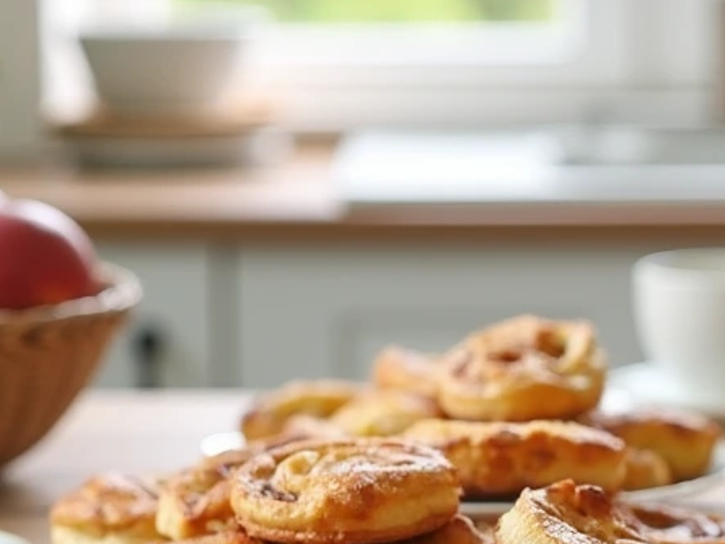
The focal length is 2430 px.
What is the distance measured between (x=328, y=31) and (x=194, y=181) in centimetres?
56

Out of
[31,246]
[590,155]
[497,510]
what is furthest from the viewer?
[590,155]

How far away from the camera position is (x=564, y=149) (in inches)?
120

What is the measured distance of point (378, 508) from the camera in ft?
3.47

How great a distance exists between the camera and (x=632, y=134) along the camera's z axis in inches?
120

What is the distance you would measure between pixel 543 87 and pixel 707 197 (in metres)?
0.81

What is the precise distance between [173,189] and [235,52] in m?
0.29

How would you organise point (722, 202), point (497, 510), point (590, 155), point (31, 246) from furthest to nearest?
point (590, 155) → point (722, 202) → point (31, 246) → point (497, 510)

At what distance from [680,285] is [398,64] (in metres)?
1.76

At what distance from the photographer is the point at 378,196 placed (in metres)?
2.59

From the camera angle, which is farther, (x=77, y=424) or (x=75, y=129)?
(x=75, y=129)

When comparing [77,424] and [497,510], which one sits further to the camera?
[77,424]

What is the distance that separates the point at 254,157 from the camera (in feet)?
9.87

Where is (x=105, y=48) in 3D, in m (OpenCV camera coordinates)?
(-0.31, -0.27, 2.99)

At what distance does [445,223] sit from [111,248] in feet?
1.17

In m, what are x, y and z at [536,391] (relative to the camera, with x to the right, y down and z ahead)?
(0.10, 0.07, 1.33)

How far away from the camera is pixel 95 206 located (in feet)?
8.70

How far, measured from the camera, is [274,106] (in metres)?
3.25

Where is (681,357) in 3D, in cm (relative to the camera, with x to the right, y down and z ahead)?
(22, 6, 164)

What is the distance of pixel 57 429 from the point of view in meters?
1.66

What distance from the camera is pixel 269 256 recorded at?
8.52 ft

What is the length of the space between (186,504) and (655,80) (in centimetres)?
226
